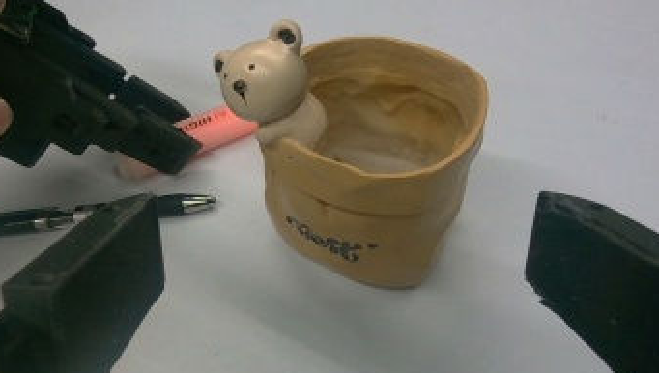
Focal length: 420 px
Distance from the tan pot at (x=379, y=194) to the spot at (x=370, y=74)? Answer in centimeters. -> 6.5cm
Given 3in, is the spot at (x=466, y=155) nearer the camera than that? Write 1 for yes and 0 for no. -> 0
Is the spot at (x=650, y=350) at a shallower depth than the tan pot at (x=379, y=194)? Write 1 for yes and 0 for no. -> 1
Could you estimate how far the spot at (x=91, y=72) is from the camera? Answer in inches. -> 8.3in
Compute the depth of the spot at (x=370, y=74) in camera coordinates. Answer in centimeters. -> 17.0cm
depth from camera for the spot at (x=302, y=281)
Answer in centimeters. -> 18.4cm
